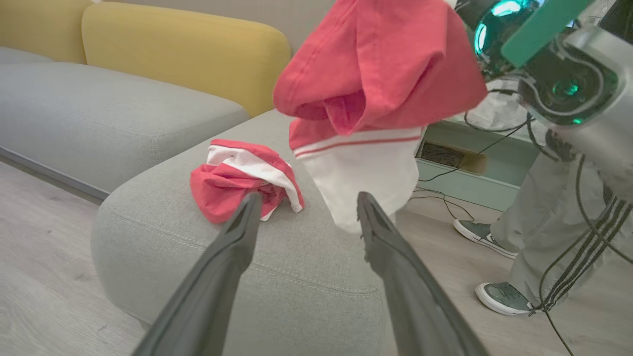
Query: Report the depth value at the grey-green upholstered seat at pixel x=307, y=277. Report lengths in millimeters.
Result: 355 mm
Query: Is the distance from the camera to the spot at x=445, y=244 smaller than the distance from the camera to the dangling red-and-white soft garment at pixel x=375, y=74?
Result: No
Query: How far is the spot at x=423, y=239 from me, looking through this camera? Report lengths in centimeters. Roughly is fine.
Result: 102 cm
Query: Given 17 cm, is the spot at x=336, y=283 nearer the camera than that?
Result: No
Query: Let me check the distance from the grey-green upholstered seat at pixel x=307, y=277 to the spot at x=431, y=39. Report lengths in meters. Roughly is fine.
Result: 0.33 m
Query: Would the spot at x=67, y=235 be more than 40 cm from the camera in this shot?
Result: Yes
